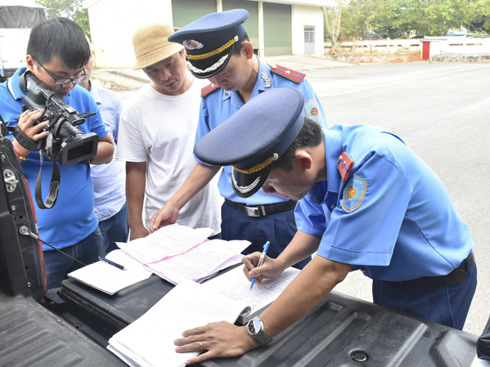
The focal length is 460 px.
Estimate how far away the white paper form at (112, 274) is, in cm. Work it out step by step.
Edges: (68, 275), (151, 272)
Actual size ~ 27.2 cm
Size in pixels = sqrt((151 - 68)**2 + (275 - 272)**2) = 83 px
Depth = focal length * actual size / size in pixels = 460 * 27.2 / 83 = 150.7 cm
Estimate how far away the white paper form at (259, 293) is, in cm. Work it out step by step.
Edges: (202, 283), (286, 286)
Actual size ~ 26.1 cm
Size in pixels = sqrt((286 - 202)**2 + (286 - 283)**2) = 84 px
Depth = focal length * actual size / size in pixels = 460 * 26.1 / 84 = 142.9 cm
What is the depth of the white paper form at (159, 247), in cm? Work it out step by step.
Edges: (128, 255), (210, 228)
Actual size ~ 32.5 cm
Size in pixels = sqrt((210 - 128)**2 + (255 - 228)**2) = 86 px
Depth = focal length * actual size / size in pixels = 460 * 32.5 / 86 = 173.8 cm
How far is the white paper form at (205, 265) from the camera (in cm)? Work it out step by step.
Edges: (161, 278), (249, 242)
Actual size ~ 32.7 cm
Size in pixels = sqrt((249 - 161)**2 + (278 - 242)**2) = 95 px
Depth = focal length * actual size / size in pixels = 460 * 32.7 / 95 = 158.3 cm
